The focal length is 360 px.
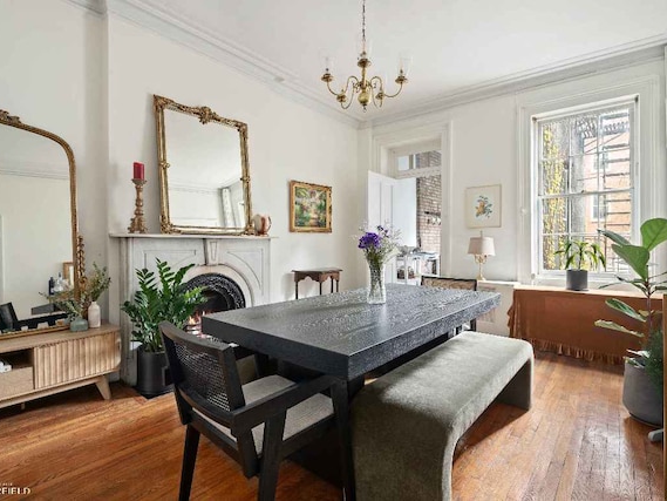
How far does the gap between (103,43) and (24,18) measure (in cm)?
48

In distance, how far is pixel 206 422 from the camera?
1.41 metres

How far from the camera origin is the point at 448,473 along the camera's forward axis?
1.32 m

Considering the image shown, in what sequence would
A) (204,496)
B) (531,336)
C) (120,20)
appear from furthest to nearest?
(531,336) → (120,20) → (204,496)

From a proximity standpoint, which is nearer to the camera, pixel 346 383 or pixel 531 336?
pixel 346 383

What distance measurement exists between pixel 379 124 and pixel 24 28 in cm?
401

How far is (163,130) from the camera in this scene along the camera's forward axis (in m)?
3.23

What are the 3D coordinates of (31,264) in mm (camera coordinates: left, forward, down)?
(2159, 2656, 100)

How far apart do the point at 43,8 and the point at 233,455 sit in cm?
341

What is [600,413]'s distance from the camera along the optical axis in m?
2.32

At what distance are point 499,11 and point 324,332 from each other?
3.08 m

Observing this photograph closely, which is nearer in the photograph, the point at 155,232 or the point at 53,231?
the point at 53,231

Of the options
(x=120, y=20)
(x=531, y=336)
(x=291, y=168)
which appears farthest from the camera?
(x=291, y=168)

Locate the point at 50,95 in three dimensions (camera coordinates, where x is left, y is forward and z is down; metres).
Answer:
(2.12, 2.79, -1.17)

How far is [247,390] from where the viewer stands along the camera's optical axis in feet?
5.50

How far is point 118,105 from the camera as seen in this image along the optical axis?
9.84 feet

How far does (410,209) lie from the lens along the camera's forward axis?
6574 mm

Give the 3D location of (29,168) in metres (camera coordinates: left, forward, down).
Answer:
(2.18, 2.68, -0.59)

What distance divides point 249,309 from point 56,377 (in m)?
1.52

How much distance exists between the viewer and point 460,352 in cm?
208

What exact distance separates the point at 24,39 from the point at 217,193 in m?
1.71

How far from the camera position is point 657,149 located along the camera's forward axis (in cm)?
338

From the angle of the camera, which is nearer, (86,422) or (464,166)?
(86,422)
